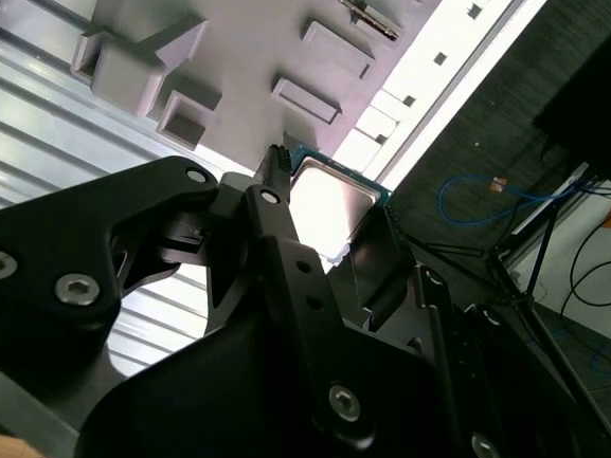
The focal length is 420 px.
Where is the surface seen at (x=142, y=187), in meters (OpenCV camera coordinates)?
(-0.036, -0.009, 0.092)

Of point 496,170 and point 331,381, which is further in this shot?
point 496,170

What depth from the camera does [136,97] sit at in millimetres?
204

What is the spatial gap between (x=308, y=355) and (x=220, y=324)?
0.037 m

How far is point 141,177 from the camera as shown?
3.76 inches

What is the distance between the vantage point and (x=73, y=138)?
0.368 metres

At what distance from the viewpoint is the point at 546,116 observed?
1.202 m

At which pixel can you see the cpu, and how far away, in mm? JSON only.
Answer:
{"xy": [330, 199], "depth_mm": 146}

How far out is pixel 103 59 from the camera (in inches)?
7.64

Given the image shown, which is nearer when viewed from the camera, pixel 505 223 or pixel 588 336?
pixel 505 223

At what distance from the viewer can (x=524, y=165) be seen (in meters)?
1.308

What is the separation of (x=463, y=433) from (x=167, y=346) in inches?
19.72

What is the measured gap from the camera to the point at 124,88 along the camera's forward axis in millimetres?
201

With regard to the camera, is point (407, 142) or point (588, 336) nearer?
point (407, 142)

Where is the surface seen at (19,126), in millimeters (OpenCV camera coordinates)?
(-252, -91, 361)

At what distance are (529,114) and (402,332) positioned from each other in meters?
1.330

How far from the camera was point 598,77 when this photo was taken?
1.096m

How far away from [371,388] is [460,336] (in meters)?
0.036
